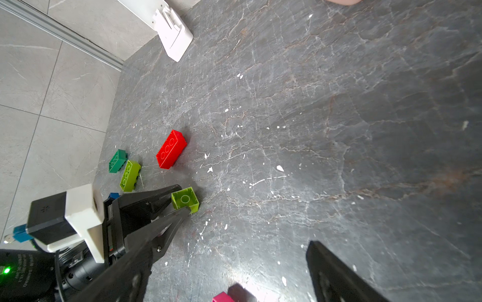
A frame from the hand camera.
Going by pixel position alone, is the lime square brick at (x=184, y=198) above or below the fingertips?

above

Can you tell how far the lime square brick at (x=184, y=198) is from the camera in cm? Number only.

25.7

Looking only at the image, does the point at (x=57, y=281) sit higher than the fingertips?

no

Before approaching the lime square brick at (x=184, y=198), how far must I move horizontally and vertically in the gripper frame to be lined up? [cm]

7.5 left, 8.6 down

